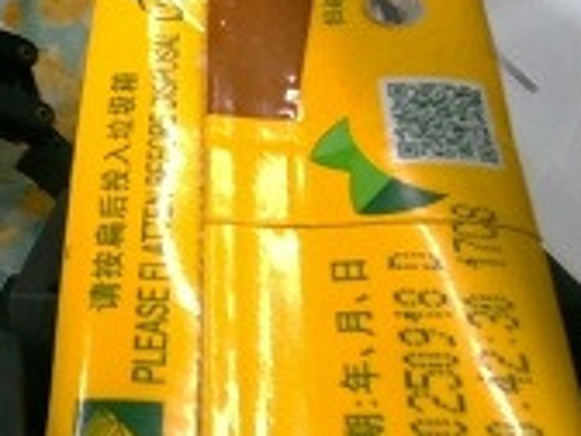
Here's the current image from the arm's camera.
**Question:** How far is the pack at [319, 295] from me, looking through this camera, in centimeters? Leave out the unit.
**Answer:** 7.1

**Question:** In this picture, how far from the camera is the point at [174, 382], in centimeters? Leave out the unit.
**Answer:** 6.7

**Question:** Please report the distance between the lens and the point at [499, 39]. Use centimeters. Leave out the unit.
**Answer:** 28.5

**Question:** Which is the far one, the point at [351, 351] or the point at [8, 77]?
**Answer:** point at [8, 77]

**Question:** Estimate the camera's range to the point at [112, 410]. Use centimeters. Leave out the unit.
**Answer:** 6.5

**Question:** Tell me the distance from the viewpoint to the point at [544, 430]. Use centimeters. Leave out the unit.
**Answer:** 6.6

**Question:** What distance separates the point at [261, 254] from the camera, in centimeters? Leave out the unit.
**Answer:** 7.3

